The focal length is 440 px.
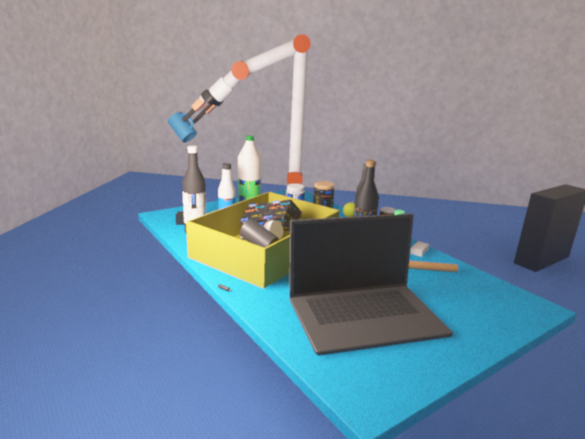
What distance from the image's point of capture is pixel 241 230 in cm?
131.7

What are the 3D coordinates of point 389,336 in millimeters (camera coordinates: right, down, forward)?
(222, 266, 1002)

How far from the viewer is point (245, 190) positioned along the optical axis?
1637 millimetres

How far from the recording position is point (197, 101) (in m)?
1.668

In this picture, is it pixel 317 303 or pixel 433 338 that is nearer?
pixel 433 338

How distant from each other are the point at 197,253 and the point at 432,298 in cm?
68.8

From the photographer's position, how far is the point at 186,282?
2685 millimetres

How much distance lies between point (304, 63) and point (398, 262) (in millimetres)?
872

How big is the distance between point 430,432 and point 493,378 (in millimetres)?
498

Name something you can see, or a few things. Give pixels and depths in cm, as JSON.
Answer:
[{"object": "laptop", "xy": [356, 283], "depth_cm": 118.0}, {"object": "box", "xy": [273, 212], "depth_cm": 142.7}, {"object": "jar", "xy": [324, 194], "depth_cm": 175.9}, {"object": "mug", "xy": [182, 126], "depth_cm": 172.7}]

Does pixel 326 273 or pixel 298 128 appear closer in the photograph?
pixel 326 273

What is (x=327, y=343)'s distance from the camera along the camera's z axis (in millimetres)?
967

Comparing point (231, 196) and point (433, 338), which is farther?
point (231, 196)

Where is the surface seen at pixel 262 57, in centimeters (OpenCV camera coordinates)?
(-11.1, -60.4, 163.2)

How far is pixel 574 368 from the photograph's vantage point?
2.090 meters

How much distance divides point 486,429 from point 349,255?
1107 millimetres

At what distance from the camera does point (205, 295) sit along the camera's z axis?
8.355ft

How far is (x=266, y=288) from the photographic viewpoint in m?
1.201
